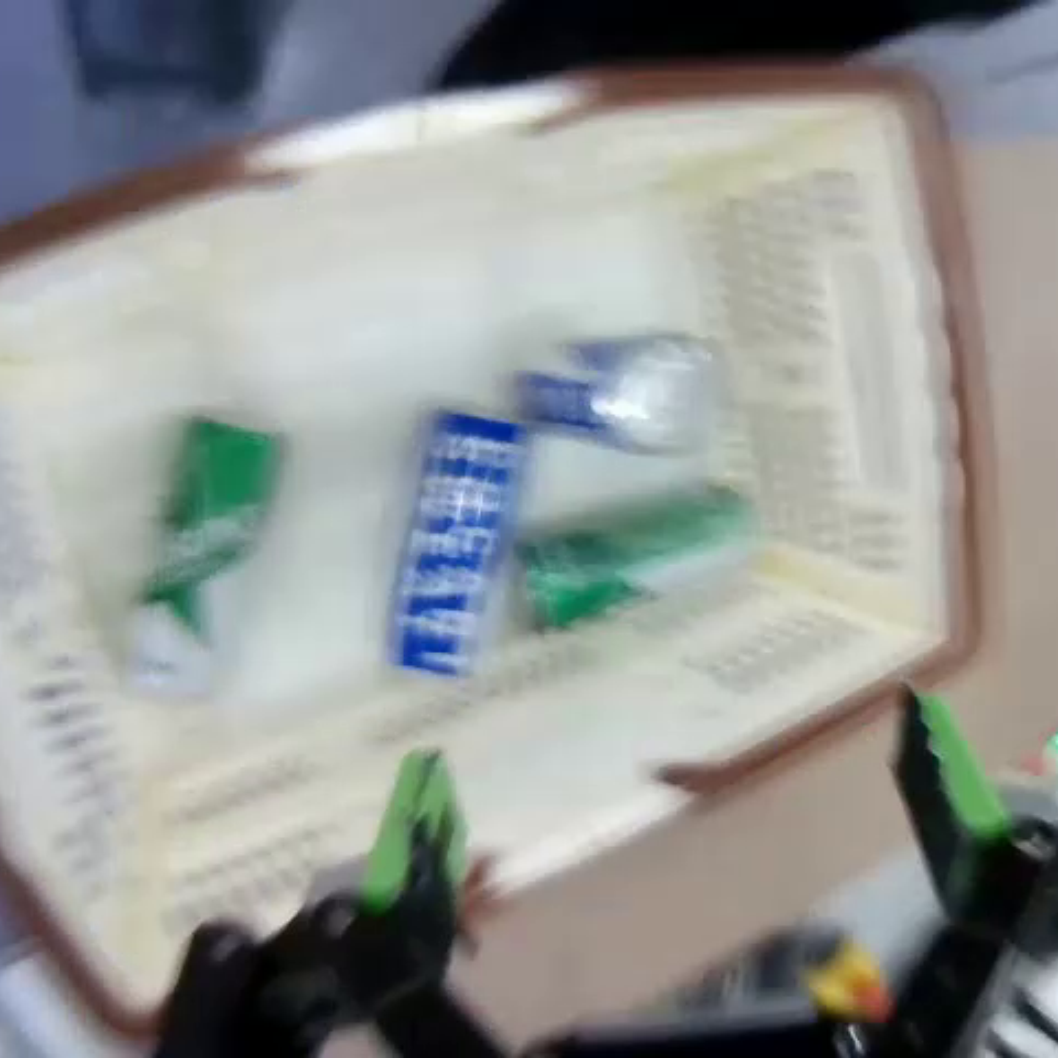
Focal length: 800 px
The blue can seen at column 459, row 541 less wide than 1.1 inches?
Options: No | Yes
No
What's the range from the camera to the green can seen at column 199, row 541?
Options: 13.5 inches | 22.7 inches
13.5 inches
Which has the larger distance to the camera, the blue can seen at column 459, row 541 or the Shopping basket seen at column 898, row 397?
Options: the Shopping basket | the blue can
the blue can
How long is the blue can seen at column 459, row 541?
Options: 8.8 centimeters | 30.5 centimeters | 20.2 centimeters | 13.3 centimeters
13.3 centimeters
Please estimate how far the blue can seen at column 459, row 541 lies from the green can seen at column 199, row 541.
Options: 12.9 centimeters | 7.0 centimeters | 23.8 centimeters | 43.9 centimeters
12.9 centimeters
